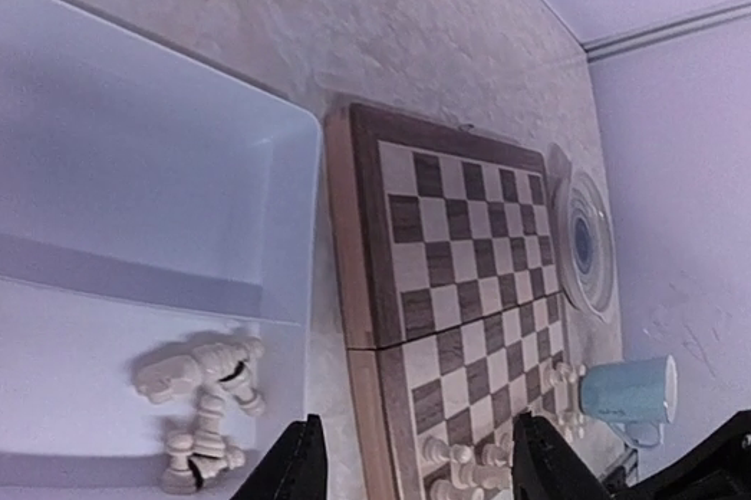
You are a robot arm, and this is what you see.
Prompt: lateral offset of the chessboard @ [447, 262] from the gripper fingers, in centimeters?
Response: 2.3 cm to the right

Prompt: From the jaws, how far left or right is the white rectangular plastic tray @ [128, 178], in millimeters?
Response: 125 mm to the left

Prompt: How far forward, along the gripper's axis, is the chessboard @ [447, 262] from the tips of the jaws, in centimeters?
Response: About 22.3 cm

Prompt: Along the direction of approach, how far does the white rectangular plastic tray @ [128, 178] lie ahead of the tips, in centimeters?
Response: About 11.8 cm

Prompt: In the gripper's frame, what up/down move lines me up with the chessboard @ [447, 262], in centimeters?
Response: 10.7 cm down

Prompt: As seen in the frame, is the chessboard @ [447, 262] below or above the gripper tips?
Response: Above

